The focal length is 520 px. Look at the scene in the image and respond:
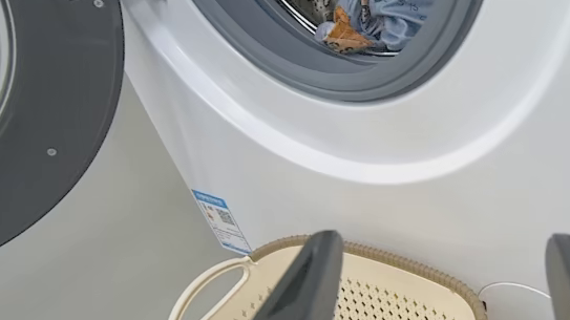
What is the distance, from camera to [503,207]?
1.233 feet

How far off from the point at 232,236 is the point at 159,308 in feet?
0.426

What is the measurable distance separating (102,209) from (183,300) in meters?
0.536

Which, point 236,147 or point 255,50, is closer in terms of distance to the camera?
point 255,50

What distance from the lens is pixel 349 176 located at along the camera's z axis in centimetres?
48.6

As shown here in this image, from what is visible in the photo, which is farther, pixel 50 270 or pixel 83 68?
pixel 50 270

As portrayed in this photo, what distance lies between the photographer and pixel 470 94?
35.9 centimetres

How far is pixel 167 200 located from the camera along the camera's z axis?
960 mm

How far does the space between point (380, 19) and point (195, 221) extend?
0.504 metres

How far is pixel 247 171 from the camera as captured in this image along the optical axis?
1.960ft

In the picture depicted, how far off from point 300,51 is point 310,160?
0.344ft

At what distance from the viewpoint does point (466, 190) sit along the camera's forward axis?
1.285 ft

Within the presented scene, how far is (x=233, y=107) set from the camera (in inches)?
22.07

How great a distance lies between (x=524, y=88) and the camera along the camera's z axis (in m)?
0.317

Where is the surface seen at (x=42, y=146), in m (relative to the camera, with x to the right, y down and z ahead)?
(-0.213, -0.012, 0.533)

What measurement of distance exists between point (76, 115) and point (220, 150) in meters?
0.141

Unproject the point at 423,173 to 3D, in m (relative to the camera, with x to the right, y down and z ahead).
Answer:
(0.115, 0.012, 0.418)

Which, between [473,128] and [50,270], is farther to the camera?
[50,270]

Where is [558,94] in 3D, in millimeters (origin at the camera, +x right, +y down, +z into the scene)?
(170, -42, 292)

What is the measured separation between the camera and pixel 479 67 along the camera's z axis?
1.125 ft

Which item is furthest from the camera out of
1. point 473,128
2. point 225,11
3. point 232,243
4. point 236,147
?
point 232,243

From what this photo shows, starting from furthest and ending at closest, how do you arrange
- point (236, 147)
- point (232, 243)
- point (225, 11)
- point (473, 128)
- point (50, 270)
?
point (50, 270)
point (232, 243)
point (236, 147)
point (225, 11)
point (473, 128)

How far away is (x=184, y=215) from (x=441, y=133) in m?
0.588
